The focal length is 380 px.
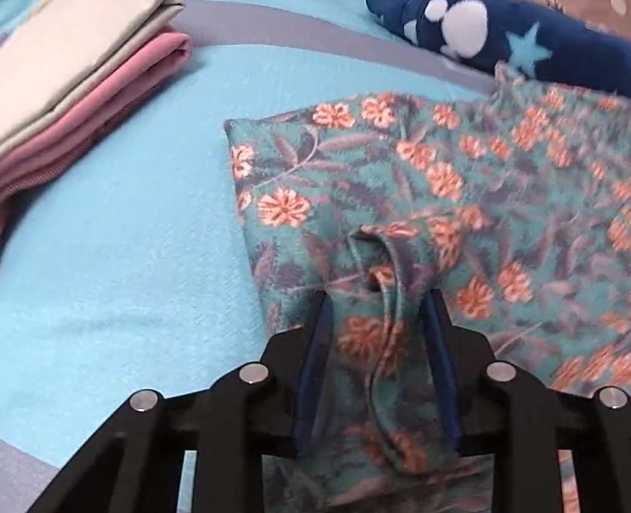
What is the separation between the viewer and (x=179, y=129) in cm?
17.5

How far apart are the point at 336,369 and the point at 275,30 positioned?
0.823 feet

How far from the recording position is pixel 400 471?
0.10 m

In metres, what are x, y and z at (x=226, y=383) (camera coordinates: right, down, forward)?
(-0.020, 0.028, 0.079)

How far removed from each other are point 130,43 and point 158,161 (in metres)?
0.08

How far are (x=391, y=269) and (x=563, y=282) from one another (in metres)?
0.10

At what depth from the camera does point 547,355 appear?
0.440ft

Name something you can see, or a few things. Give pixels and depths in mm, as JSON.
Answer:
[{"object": "teal floral garment", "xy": [536, 200], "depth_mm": 178}, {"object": "blue bed cover", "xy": [126, 238], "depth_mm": 144}, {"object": "navy star-patterned fleece", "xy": [513, 37], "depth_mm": 277}]

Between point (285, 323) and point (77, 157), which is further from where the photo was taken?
point (77, 157)

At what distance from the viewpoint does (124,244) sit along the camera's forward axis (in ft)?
0.47

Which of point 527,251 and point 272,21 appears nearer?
point 527,251

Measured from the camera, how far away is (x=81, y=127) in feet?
0.55

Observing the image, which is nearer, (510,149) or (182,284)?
(182,284)

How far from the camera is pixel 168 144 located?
0.17 metres

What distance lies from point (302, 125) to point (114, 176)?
96mm

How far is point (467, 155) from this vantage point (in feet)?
0.60

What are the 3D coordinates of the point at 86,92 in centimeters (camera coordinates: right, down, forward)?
(-12.7, -8.0, 16.0)

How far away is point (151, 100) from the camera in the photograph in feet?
0.63
